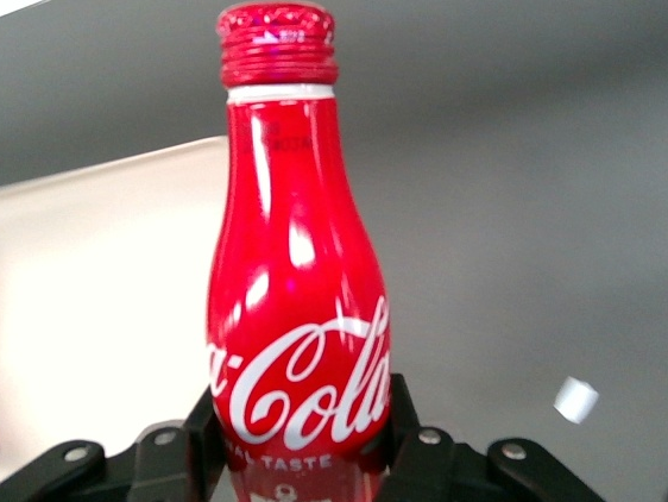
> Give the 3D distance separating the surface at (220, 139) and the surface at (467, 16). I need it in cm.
21.3
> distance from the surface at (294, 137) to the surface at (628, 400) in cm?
36.3
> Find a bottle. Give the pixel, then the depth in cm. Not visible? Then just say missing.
(297, 309), 10.8 centimeters
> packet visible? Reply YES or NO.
NO
